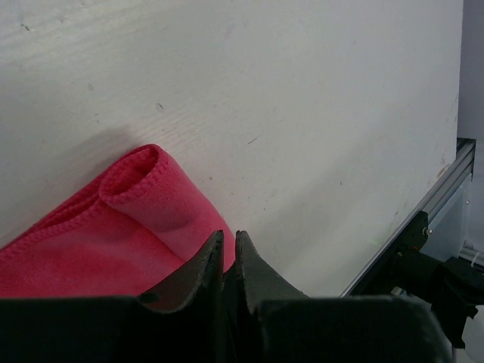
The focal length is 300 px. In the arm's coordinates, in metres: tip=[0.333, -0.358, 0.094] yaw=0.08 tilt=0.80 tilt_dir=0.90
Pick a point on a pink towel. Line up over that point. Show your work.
Pink towel: pixel (140, 219)
Going straight down, the gripper lands at: (201, 212)
Gap right in the picture ≈ -0.030 m
Gap up in the picture ≈ -0.004 m
Picture right, in the arm's axes = (cos(yaw), sin(yaw)) = (cos(0.08), sin(0.08)) = (0.997, 0.080)
Picture up, in the arm's axes = (-sin(yaw), cos(yaw)) = (-0.080, 0.997)
Move = gap right × picture right + gap up × picture up = -0.030 × (0.997, 0.080) + (-0.004) × (-0.080, 0.997) = (-0.030, -0.006) m
Goal = tip + move = (0.333, -0.358) + (-0.030, -0.006) = (0.303, -0.364) m
Length of the move = √((-0.030)² + (-0.006)²) = 0.031 m
Already lined up (within 0.02 m)? 0.031 ≥ 0.02, so no
